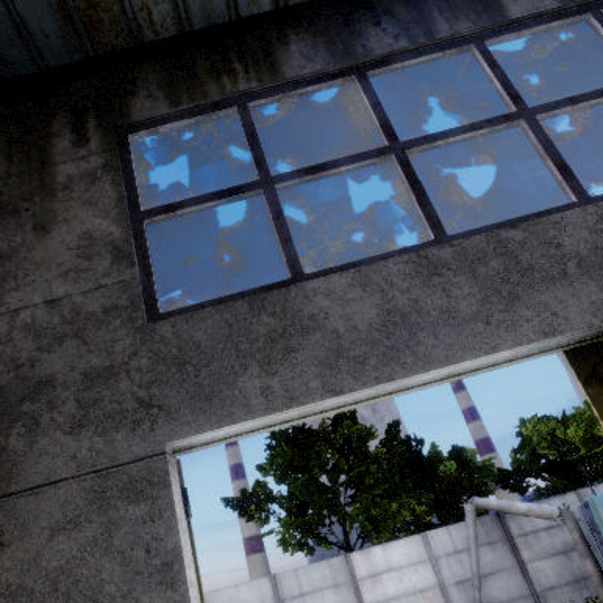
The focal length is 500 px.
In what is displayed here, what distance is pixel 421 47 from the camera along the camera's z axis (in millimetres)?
4912

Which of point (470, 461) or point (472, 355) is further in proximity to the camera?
point (470, 461)

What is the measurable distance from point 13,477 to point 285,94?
12.6 feet

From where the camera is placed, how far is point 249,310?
353 cm

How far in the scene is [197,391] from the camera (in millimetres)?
3228

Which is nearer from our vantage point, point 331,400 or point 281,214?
point 331,400

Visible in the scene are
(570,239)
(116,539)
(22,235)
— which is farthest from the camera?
(22,235)

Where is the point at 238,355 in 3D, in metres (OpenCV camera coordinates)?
(-0.44, 0.39, 3.35)

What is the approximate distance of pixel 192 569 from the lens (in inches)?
111

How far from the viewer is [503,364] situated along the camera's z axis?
3428mm

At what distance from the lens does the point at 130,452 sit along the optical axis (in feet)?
9.95

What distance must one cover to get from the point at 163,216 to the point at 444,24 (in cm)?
313

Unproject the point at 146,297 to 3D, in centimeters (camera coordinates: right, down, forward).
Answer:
(-117, -1, 370)

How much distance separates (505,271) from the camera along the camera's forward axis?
360 centimetres

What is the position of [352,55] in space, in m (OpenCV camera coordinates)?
(0.43, -2.16, 4.84)

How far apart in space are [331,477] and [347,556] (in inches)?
154

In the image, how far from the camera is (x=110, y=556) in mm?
2712

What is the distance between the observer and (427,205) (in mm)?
4009

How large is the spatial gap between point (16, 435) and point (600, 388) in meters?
3.87

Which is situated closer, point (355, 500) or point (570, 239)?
point (570, 239)

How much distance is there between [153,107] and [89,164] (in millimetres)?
809

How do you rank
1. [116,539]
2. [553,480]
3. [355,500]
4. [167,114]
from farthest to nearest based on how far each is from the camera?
[553,480], [355,500], [167,114], [116,539]

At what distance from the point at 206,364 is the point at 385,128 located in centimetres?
254
